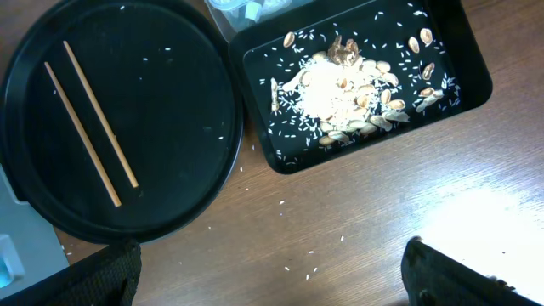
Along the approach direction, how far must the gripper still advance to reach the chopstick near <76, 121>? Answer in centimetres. roughly 31.5 centimetres
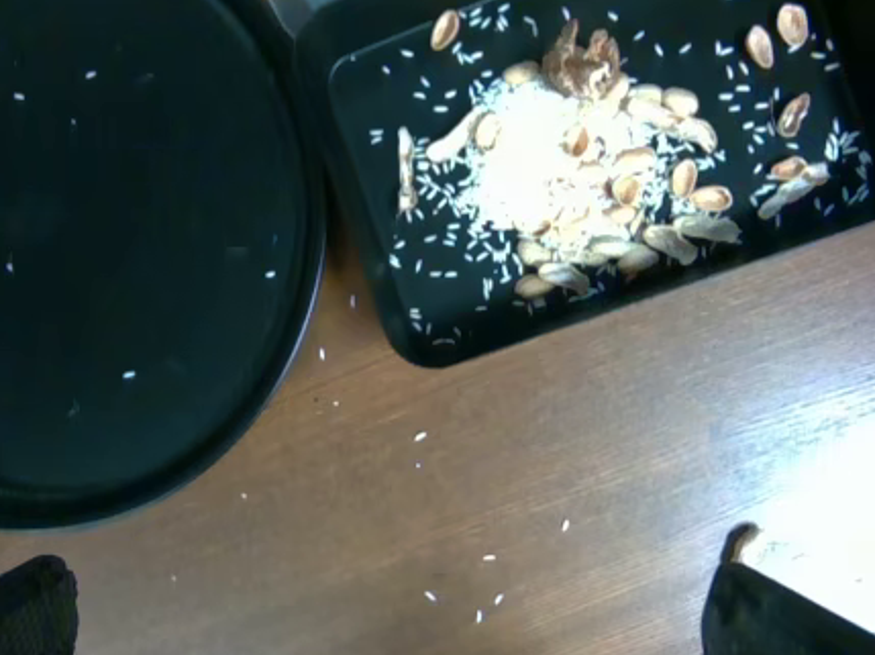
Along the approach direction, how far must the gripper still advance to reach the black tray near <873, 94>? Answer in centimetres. roughly 27.3 centimetres
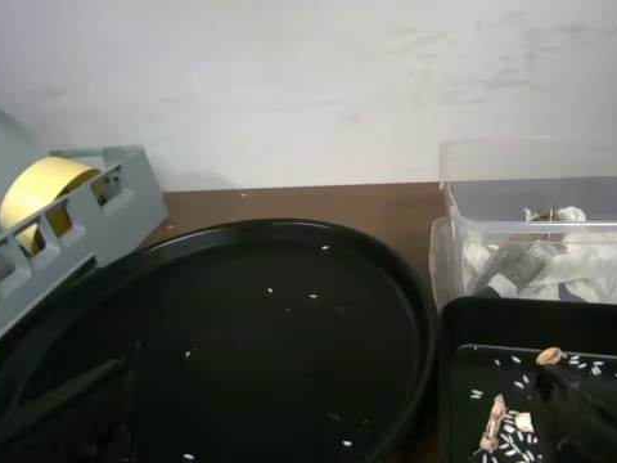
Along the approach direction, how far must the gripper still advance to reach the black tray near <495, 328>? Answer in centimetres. roughly 18.5 centimetres
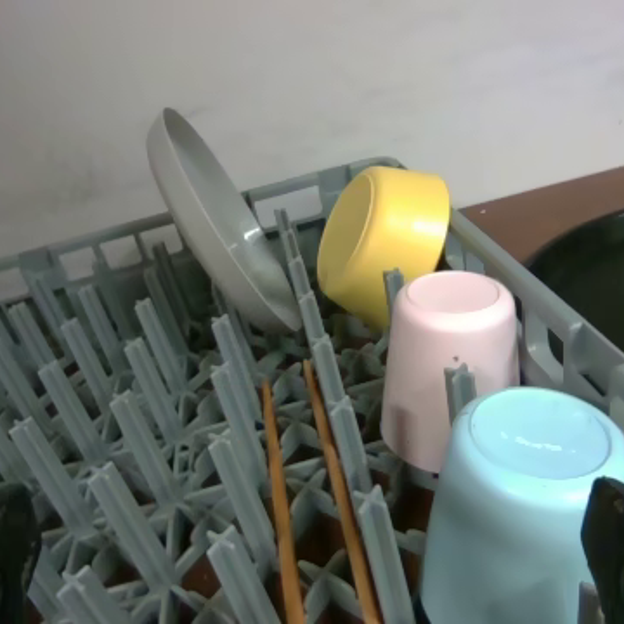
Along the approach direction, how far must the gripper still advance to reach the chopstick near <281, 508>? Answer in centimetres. roughly 14.4 centimetres
